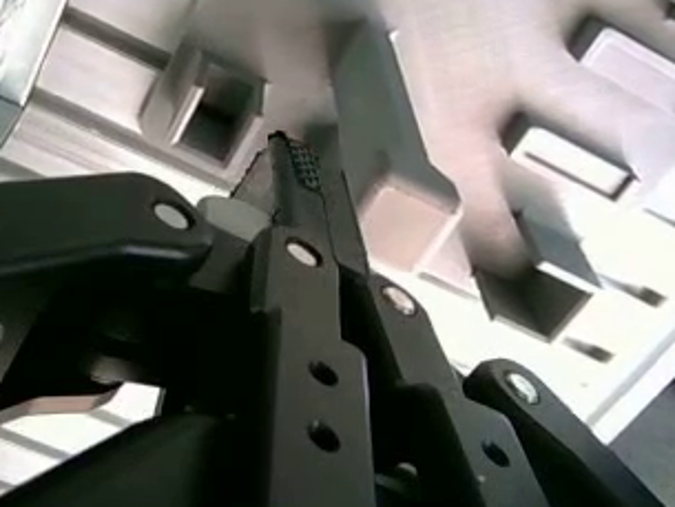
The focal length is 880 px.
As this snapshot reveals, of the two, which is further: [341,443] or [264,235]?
[264,235]

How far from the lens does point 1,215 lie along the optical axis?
0.097 meters

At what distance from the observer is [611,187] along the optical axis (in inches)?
15.59

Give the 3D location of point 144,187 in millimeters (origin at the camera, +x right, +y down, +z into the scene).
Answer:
(-26, -9, 118)

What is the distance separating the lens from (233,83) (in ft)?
1.170

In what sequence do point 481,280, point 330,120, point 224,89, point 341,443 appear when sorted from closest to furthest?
point 341,443
point 224,89
point 330,120
point 481,280

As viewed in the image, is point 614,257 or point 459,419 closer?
point 459,419

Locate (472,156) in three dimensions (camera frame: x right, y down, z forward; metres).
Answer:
(0.058, -0.043, 0.394)

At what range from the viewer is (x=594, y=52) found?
0.360 m

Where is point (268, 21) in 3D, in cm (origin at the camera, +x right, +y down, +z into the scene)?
(-2.8, -9.5, 35.5)

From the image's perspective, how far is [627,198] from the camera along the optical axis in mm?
396

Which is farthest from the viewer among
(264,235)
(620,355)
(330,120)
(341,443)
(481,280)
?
(620,355)

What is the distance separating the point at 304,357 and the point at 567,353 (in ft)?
1.283

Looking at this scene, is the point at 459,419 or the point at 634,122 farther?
the point at 634,122

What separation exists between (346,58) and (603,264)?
16.8cm

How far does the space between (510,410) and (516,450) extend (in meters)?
0.017

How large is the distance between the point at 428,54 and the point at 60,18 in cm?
15.3

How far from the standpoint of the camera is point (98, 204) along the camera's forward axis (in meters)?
0.109

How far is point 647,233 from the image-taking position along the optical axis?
1.411 ft

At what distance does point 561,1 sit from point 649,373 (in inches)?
8.43

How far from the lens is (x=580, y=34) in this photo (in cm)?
36.5

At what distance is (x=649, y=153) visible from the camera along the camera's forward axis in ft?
1.308
